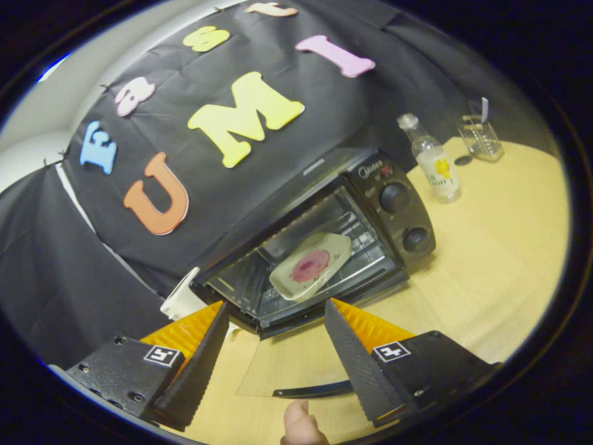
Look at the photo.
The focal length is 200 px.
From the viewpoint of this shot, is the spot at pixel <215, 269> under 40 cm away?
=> yes
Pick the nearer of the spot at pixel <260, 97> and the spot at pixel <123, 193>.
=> the spot at pixel <260, 97>
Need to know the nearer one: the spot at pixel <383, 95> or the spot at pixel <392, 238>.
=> the spot at pixel <392, 238>
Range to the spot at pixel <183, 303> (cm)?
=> 49.9 cm
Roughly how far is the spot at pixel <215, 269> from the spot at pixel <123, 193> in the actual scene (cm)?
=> 78.2 cm
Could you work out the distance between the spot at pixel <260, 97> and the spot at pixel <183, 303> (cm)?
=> 79.3 cm
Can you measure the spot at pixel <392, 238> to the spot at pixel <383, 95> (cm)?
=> 59.8 cm
